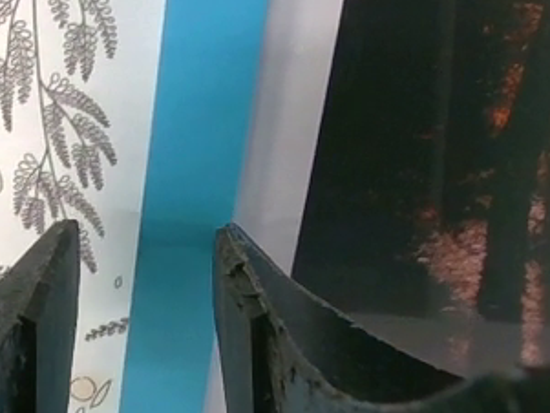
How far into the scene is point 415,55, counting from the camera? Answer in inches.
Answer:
6.0 inches
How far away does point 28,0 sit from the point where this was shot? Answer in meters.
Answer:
0.150 meters
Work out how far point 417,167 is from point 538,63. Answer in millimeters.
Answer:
32 millimeters
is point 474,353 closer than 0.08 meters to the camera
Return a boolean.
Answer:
False
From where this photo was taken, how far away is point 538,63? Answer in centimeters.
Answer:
15.5 centimeters
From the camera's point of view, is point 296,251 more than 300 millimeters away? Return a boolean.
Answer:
False
